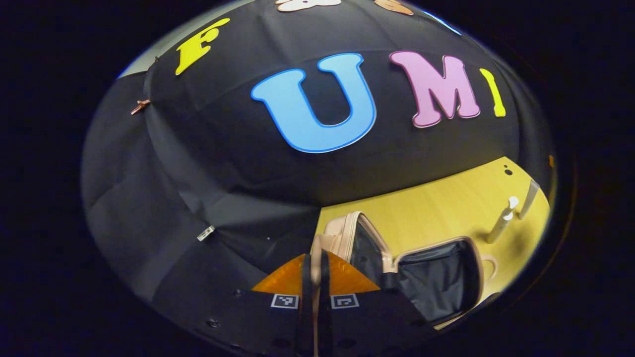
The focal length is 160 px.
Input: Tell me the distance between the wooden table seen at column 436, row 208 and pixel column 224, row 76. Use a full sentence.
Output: A string stretched from the wooden table seen at column 436, row 208 to pixel column 224, row 76 would measure 895mm.
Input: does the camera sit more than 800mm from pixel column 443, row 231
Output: nope
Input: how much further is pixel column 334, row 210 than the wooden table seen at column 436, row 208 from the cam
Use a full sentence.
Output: Along the optical axis, pixel column 334, row 210 is offset behind the wooden table seen at column 436, row 208 by 211mm.
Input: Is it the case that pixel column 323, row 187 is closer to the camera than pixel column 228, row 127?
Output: nope
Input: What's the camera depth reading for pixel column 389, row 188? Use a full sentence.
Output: The camera's distance to pixel column 389, row 188 comes out to 604mm.
